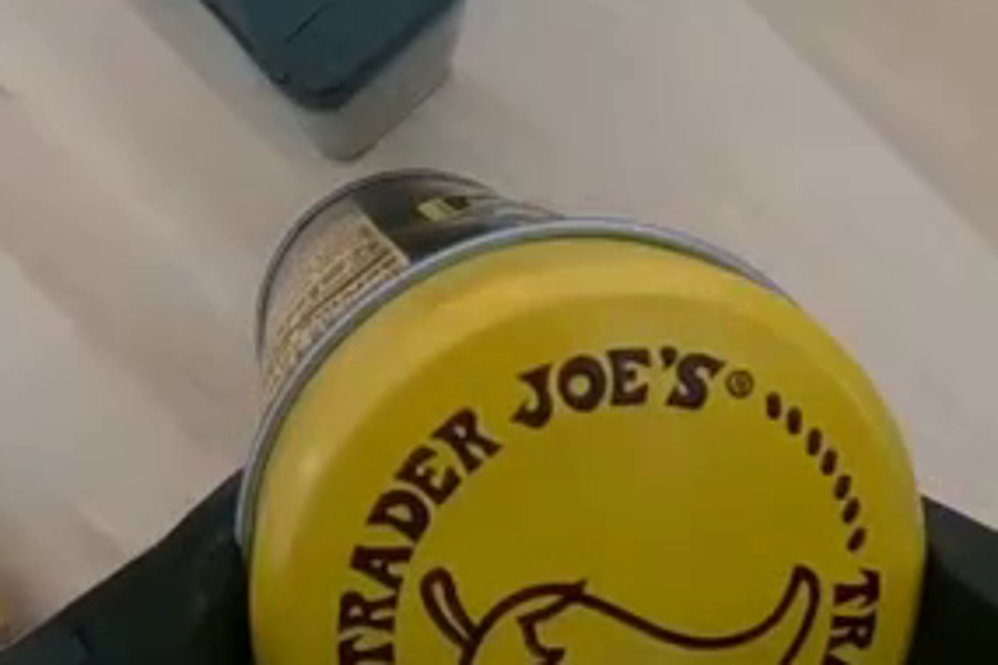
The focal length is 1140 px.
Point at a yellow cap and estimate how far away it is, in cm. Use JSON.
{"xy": [586, 526], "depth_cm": 7.5}
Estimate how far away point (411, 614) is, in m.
0.075
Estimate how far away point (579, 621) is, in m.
0.076
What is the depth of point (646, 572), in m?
0.076
